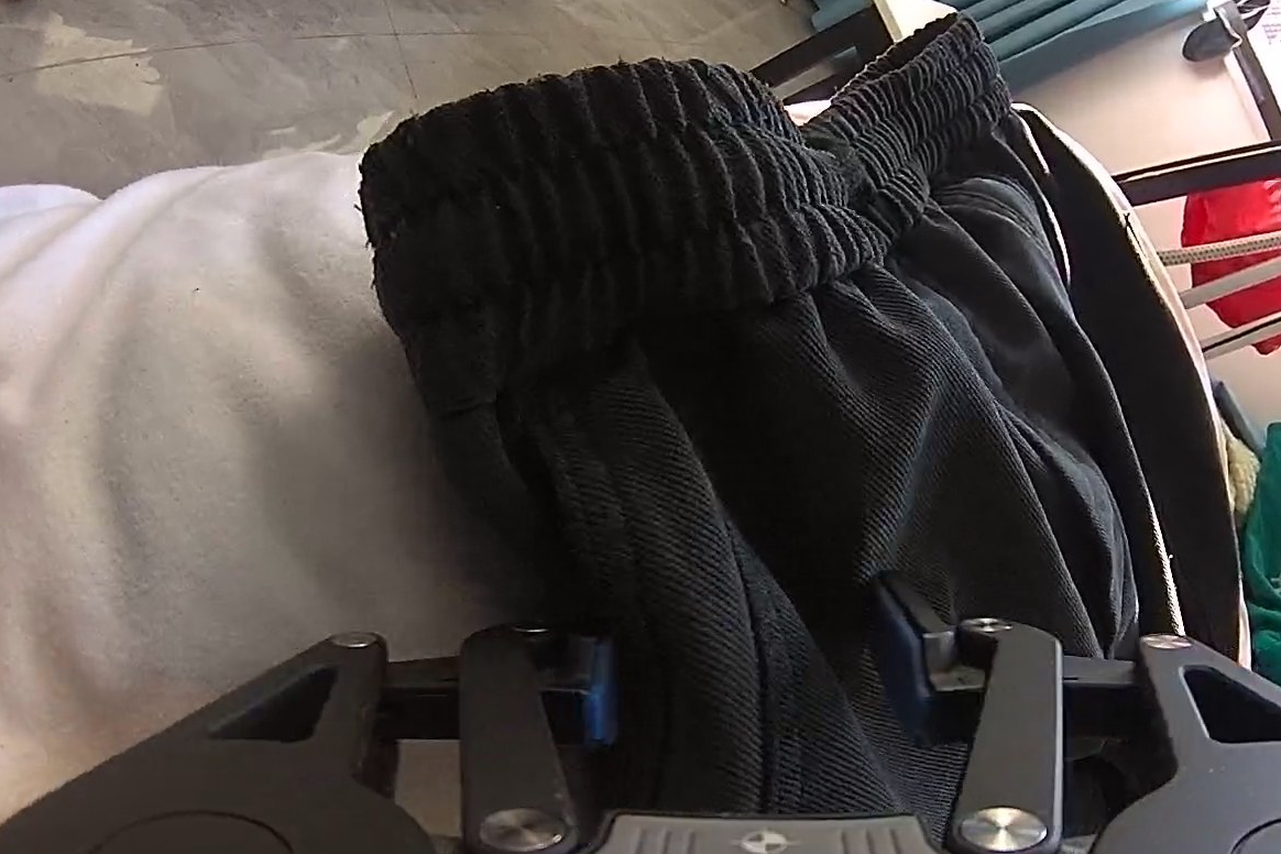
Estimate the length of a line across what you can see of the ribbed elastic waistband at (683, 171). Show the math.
True size ~ 4.5 cm
Edges: (646, 62), (731, 308)
Apparent size = sqrt((731 - 646)**2 + (308 - 62)**2) = 260 px
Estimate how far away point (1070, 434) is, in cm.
28.9
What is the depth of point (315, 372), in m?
0.14
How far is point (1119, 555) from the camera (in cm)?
26.9
